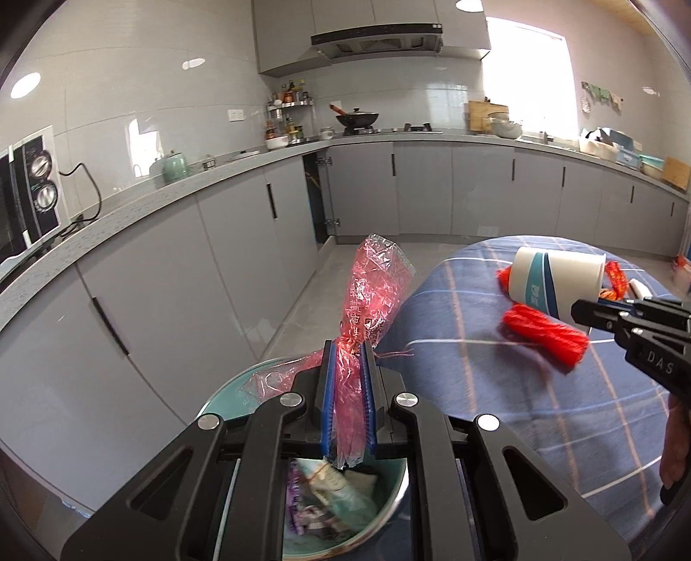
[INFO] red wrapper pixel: x=372, y=294
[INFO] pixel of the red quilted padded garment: not found
